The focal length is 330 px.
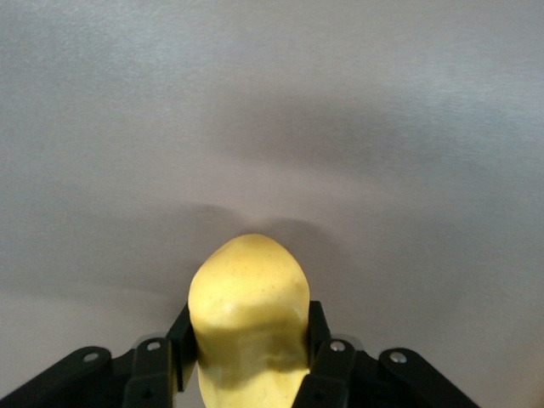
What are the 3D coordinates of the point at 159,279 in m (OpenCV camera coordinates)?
(-0.061, 0.038, 0.173)

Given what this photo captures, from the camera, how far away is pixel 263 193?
0.515 feet

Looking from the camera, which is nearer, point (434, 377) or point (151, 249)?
point (434, 377)

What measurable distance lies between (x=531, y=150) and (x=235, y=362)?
15.8cm

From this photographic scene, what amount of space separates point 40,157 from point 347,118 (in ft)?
0.466

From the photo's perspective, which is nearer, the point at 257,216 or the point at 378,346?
the point at 257,216

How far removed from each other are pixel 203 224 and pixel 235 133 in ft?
0.157

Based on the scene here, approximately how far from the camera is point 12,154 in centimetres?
15.1

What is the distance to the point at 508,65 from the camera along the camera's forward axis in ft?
0.446

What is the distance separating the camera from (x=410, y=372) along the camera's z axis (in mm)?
100

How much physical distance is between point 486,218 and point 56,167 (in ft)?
0.682

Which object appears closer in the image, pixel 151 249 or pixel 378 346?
pixel 151 249

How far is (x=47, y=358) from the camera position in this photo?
0.629 ft

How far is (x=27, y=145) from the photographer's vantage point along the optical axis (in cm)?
15.0

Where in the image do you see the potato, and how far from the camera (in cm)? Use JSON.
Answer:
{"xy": [247, 323], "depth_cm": 12.2}

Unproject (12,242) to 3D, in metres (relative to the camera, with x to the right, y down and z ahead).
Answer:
(-0.134, 0.018, 0.167)

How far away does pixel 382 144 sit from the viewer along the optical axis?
148mm

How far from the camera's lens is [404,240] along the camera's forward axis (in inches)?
6.48
